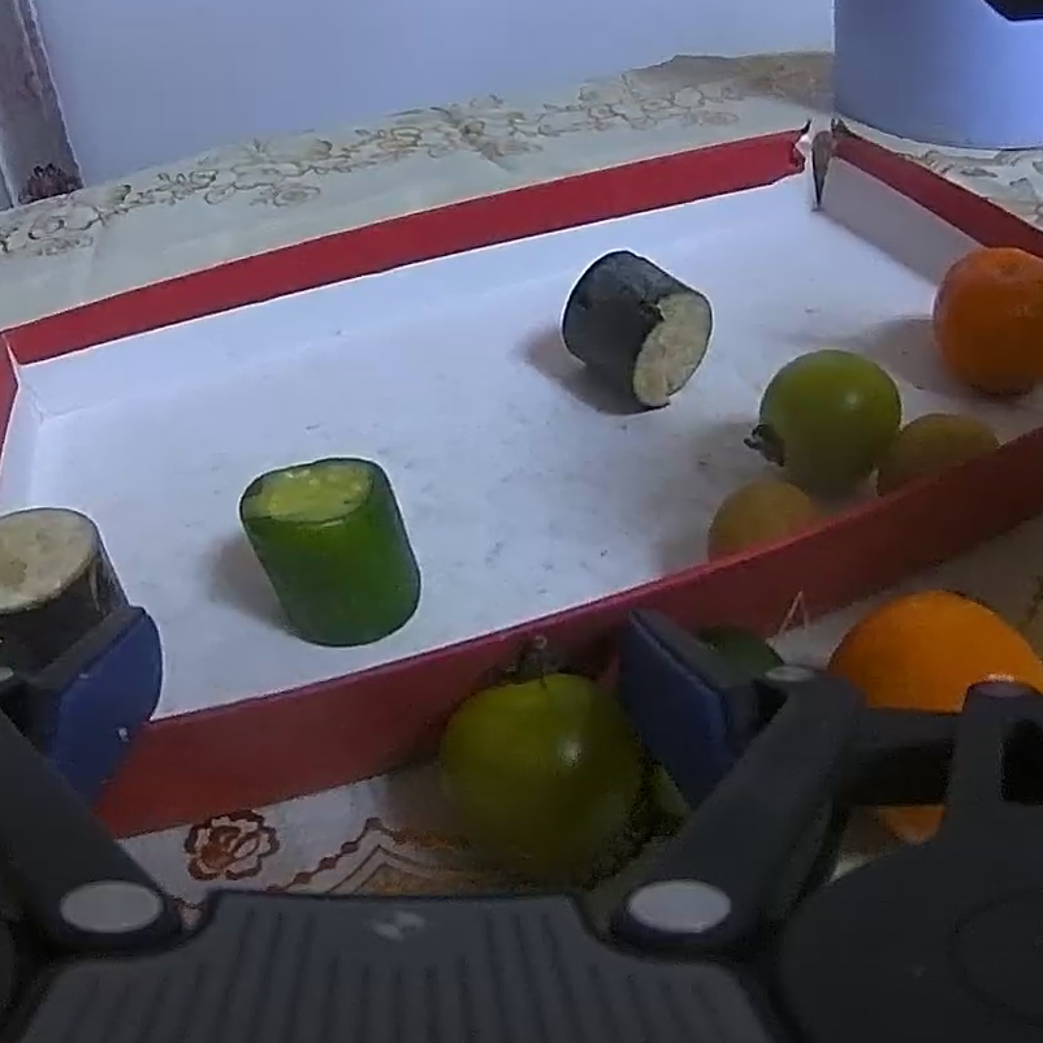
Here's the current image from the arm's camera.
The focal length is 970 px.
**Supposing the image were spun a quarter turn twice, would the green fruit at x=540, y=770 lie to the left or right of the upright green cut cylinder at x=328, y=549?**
Left

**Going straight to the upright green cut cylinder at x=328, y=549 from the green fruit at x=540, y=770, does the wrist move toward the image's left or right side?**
Left

